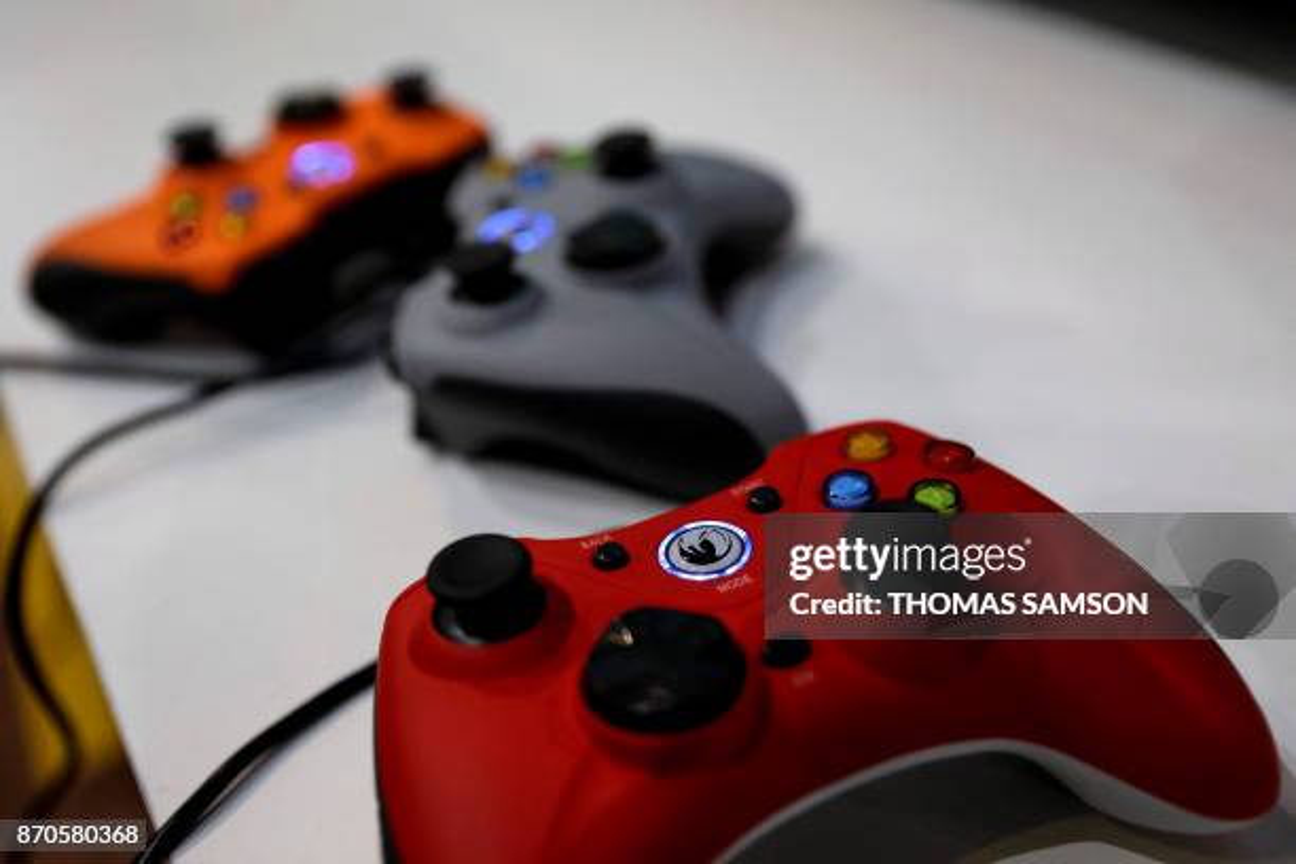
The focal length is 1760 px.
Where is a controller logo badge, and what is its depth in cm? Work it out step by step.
Position in the image: (704, 551)
Opposite edges: (657, 555), (750, 545)
Size in pixels = sqrt((750 - 657)^2 + (555 - 545)^2) = 94 px
Physical size: about 2.0 cm
Depth = focal length * physical size / size in pixels = 1760 * 2.0 / 94 = 37.4 cm
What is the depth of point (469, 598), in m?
0.345
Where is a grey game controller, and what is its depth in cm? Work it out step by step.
Position in the image: (602, 318)
Opposite edges: (394, 335), (780, 246)
Size in pixels = sqrt((780 - 394)^2 + (335 - 246)^2) = 396 px
Physical size: about 10.0 cm
Depth = focal length * physical size / size in pixels = 1760 * 10.0 / 396 = 44.4 cm
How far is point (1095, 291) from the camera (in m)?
0.500
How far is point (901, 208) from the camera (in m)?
0.559
